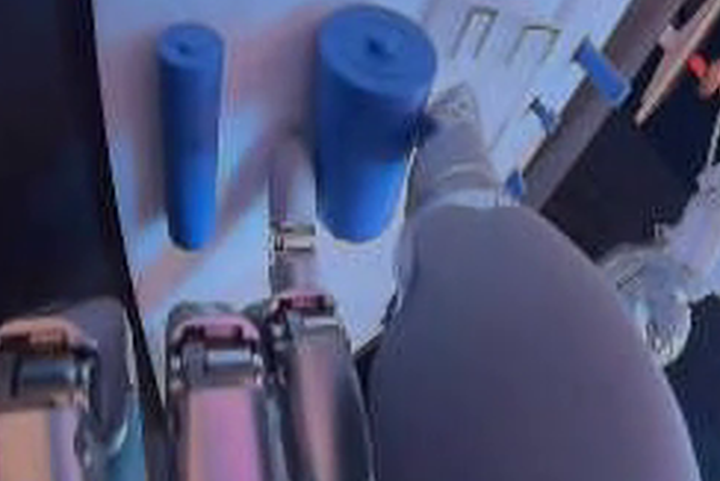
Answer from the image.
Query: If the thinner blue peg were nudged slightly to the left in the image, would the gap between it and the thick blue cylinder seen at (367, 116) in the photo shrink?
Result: no
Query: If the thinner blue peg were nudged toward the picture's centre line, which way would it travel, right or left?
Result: right
